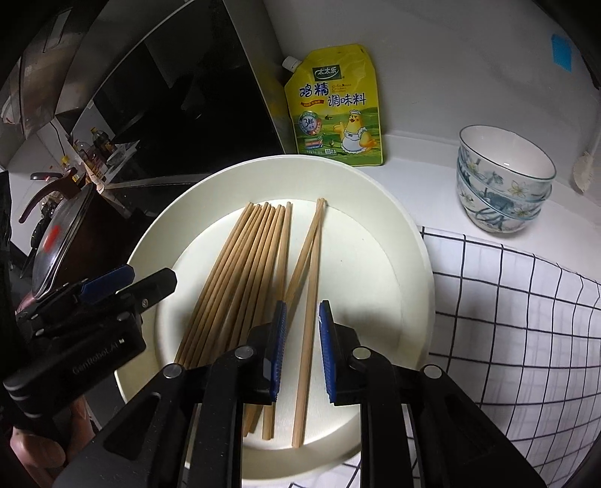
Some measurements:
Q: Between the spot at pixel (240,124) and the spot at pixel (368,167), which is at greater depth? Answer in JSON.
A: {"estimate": "spot at pixel (368,167)"}
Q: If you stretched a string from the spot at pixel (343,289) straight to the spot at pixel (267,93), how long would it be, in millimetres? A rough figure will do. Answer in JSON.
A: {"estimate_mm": 241}
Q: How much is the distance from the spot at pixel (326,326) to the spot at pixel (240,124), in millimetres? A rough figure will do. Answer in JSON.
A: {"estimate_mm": 282}
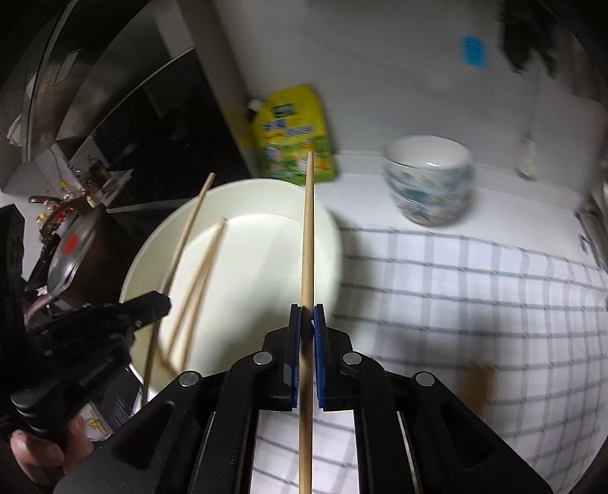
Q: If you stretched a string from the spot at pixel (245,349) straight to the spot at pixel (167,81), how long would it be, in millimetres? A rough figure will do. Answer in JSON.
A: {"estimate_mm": 407}
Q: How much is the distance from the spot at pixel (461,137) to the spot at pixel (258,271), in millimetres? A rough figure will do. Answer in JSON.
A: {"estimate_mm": 368}
